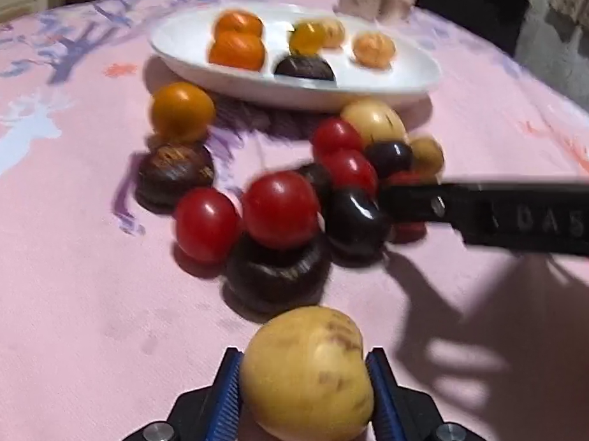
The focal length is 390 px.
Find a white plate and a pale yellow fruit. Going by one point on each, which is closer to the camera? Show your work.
White plate: at (183, 37), depth ≈ 31.1 cm
Pale yellow fruit: at (303, 379), depth ≈ 9.4 cm
Comparison: 9.4 < 31.1
Closer to the camera: pale yellow fruit
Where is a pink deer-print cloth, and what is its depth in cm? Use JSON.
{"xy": [9, 307], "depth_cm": 12.6}
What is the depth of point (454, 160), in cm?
25.8
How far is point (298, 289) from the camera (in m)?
0.143
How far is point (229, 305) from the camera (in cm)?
15.2
